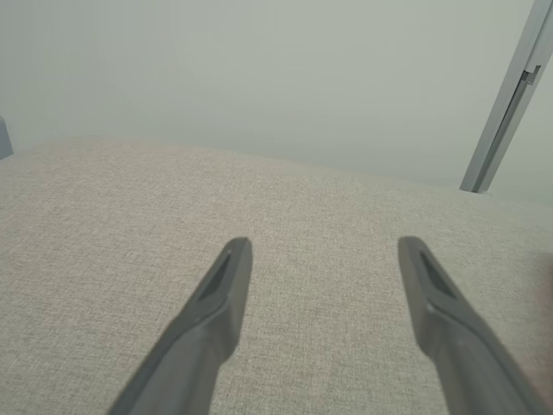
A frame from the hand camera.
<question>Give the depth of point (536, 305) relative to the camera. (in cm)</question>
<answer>approximately 24.8 centimeters</answer>
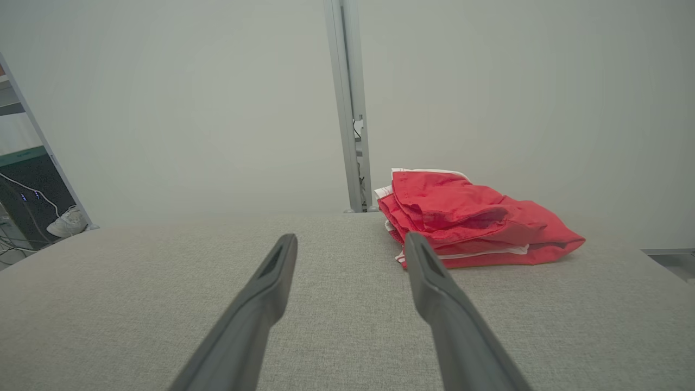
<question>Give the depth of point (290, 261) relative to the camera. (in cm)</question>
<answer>approximately 9.6 centimeters</answer>
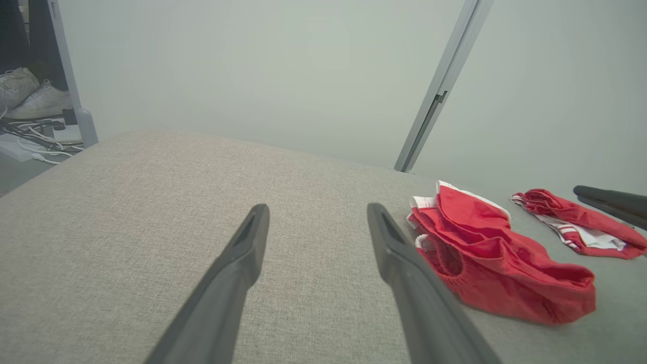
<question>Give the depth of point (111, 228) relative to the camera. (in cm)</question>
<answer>approximately 23.4 centimeters</answer>
